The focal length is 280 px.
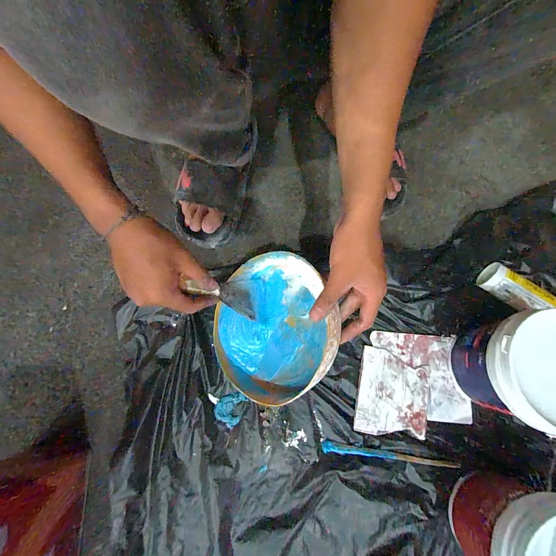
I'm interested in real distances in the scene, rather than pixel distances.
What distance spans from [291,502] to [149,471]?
0.673 feet

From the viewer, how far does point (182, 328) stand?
44.5 cm

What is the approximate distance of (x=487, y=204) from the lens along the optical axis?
54.2 cm

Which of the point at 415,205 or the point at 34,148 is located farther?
the point at 415,205

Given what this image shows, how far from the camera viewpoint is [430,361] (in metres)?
0.450

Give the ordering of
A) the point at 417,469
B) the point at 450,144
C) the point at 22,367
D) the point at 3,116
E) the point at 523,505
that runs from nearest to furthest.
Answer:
the point at 3,116
the point at 523,505
the point at 417,469
the point at 22,367
the point at 450,144

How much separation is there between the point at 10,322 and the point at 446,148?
0.859 meters

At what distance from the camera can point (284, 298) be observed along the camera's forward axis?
1.392 ft

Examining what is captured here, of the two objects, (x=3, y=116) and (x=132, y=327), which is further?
(x=132, y=327)

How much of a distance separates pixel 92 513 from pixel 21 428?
0.538 ft

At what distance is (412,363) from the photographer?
448 mm

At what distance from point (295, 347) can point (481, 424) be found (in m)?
0.305

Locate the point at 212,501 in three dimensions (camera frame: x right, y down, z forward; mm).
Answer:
(-92, 313, 392)

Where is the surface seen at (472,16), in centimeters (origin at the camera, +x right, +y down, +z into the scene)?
(18.7, -25.1, 26.9)

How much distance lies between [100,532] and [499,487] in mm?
541

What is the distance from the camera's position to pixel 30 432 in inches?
16.33

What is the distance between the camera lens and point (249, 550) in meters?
0.377

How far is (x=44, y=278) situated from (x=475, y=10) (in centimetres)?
68.4

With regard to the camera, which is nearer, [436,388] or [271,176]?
[436,388]

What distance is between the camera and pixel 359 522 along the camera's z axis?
388 mm

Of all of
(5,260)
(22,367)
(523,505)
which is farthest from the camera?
(5,260)

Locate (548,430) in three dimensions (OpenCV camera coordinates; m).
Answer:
(0.304, 0.172, 0.315)

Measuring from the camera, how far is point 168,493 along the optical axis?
39.4 centimetres
